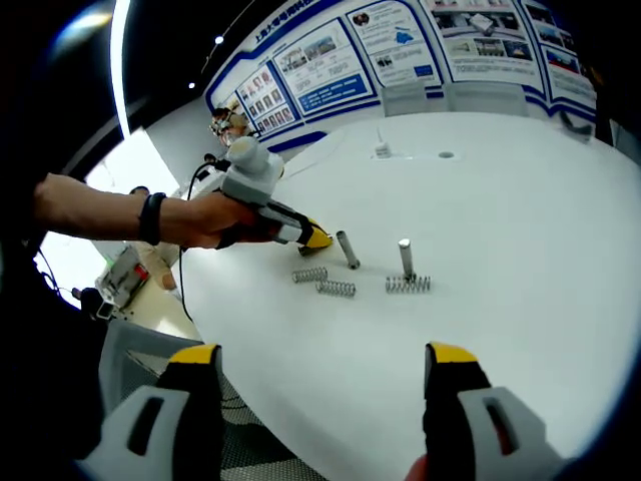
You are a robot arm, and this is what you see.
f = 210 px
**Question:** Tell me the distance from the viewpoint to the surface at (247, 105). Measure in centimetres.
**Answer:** 286.4

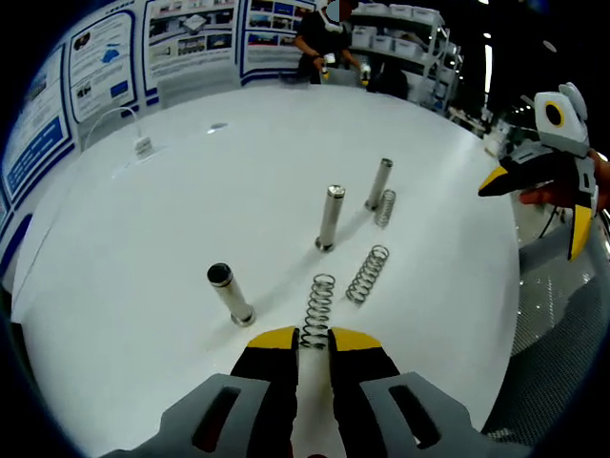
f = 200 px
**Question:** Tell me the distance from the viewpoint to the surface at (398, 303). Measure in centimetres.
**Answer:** 14.1

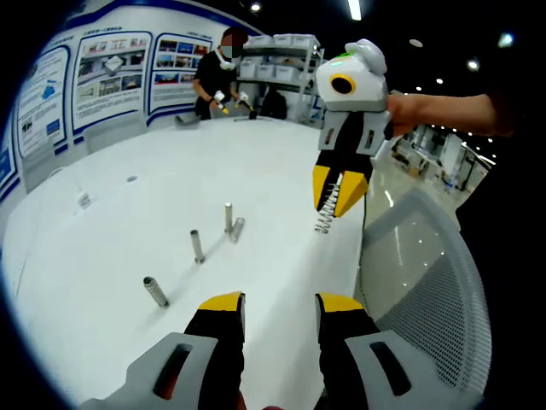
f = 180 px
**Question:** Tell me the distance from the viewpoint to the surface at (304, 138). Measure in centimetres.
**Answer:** 108.4

